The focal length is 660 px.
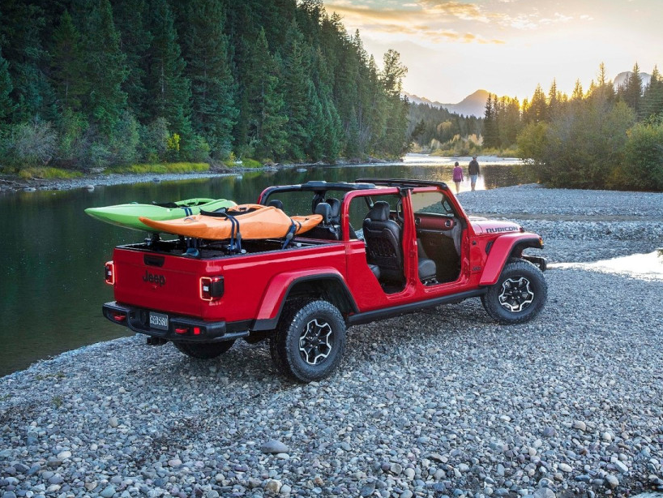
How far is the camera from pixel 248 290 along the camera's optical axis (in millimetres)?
6746

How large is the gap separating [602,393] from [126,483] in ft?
15.6

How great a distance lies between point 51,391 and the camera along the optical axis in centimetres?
776

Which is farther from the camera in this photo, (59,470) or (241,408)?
(241,408)

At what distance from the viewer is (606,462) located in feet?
18.1

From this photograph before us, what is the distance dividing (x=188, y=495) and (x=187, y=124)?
62.5 metres

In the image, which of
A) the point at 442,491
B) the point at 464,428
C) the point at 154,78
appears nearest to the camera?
the point at 442,491

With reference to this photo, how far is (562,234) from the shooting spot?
69.8 ft

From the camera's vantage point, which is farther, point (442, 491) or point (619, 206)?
point (619, 206)

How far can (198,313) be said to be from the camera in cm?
662

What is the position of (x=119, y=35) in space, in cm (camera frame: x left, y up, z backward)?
(1818, 1843, -5922)

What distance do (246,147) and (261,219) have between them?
7076 centimetres

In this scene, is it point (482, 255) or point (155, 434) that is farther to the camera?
point (482, 255)

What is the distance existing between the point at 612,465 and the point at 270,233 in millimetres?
4093

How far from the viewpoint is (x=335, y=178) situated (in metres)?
61.0

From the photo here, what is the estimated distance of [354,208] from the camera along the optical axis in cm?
3357

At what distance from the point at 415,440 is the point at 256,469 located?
1.45m

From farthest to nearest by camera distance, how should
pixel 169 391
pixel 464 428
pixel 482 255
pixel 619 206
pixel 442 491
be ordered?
pixel 619 206 > pixel 482 255 > pixel 169 391 > pixel 464 428 > pixel 442 491

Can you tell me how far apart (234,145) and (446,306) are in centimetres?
6799

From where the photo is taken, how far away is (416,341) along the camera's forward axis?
29.5 feet

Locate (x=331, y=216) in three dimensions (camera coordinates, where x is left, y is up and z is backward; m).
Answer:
(-0.01, 0.38, -8.03)

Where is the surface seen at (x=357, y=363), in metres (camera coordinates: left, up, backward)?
(-0.32, -1.41, -8.13)

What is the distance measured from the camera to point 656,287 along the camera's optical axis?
12382 mm
